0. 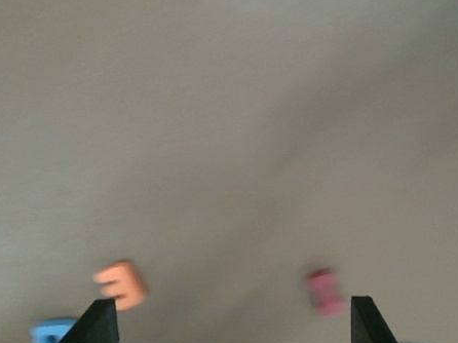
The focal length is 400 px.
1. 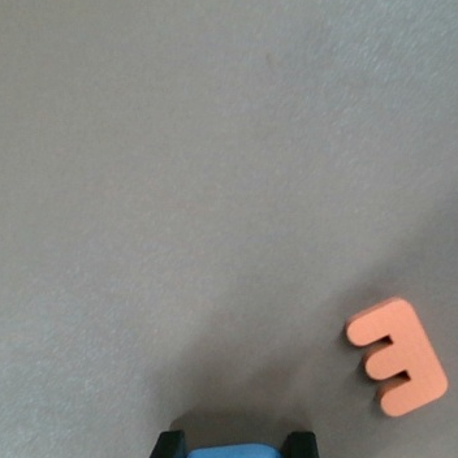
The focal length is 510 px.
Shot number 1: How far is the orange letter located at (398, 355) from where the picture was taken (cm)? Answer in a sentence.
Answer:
The range from the camera to the orange letter located at (398, 355) is 14.6 cm.
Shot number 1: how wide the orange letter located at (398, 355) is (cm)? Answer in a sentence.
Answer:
The orange letter located at (398, 355) is roughly 2.1 cm across.
